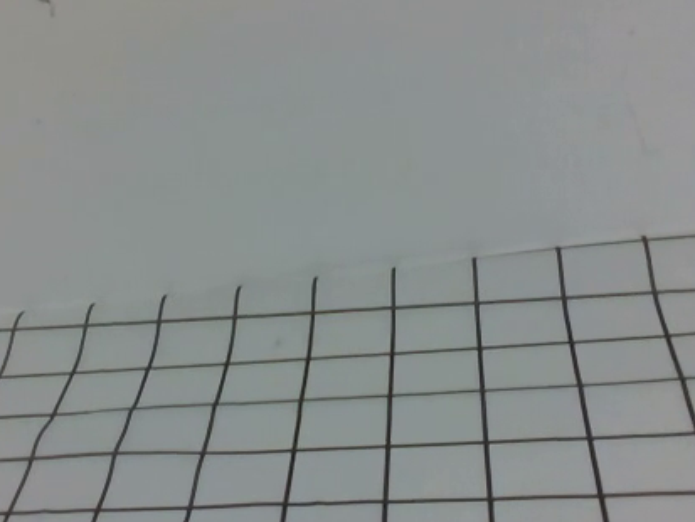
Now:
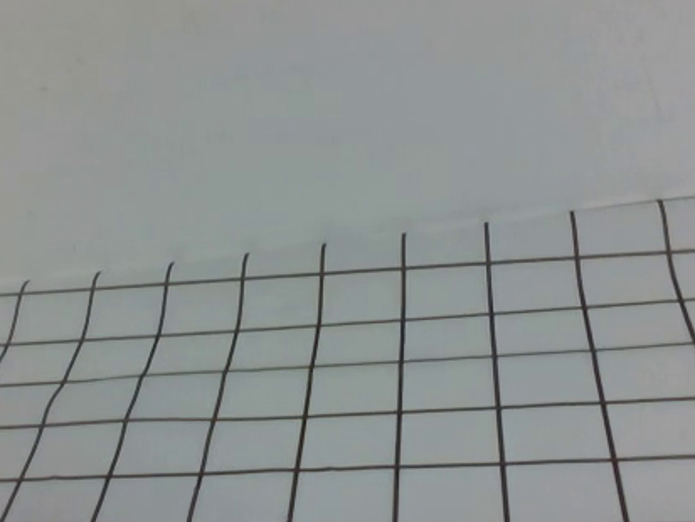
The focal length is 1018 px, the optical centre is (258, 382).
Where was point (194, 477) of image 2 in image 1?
[183, 511]
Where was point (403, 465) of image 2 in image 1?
[391, 500]
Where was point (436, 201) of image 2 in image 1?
[425, 236]
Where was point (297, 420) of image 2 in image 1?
[286, 453]
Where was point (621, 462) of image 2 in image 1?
[608, 498]
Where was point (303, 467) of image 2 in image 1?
[292, 501]
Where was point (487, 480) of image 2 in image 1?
[474, 516]
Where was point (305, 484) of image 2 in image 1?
[293, 518]
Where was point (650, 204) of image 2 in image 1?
[635, 243]
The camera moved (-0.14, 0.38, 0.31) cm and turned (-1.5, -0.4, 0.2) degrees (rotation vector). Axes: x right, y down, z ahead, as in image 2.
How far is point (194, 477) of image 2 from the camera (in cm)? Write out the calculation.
Same point in image 1: (183, 511)
Lens distortion: small
Corrected for the turn = (183, 511) rotated by (1.5, 0.4, -0.2) degrees = (191, 484)
Shift in y = 484 - 477 = 7 px, too small to triangulate
Depth ~ 52.6 cm
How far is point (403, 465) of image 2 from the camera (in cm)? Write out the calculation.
Same point in image 1: (391, 500)
Lens distortion: small
Corrected for the turn = (391, 500) rotated by (1.5, 0.4, -0.2) degrees = (398, 473)
Shift in y = 473 - 465 = 8 px, too small to triangulate
Depth ~ 50.3 cm
